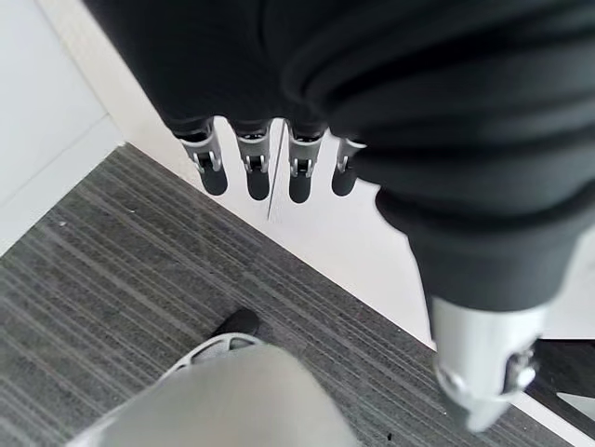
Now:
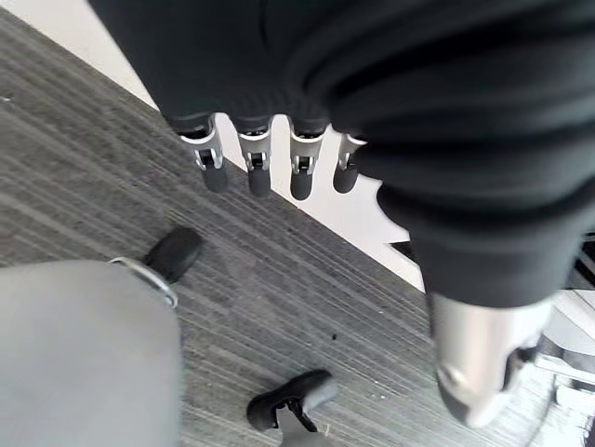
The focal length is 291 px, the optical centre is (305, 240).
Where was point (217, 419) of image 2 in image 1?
out of view
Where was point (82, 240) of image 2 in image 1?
[167, 318]
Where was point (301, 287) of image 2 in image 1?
[352, 375]
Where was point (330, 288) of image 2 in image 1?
[384, 379]
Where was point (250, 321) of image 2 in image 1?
hidden
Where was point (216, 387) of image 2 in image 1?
out of view
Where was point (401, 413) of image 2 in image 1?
out of view
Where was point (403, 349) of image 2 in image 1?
out of view
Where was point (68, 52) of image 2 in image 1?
[177, 175]
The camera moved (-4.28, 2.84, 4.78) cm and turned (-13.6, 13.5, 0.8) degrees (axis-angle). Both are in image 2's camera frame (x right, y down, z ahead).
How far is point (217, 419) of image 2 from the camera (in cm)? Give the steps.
In image 1: out of view, so can't triangulate
Depth by eye ≈ 56.3 cm
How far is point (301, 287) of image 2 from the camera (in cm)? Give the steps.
In image 1: (352, 375)
Lens distortion: small
Without the rotation = (352, 375) rotated by (13.6, -13.5, -0.8) degrees = (283, 297)
Disparity in x = 283 - 301 = -18 px
Pixels from centre = 283 - 305 = -22 px
Depth = (focal length × move right - pixels from centre × move ahead) / disparity = (291 × (-4.28) - (-22) × 4.78) / (-18) = (-1245.48 - (-105.16)) / (-18) = -1140.32 / (-18) = 63.4 cm
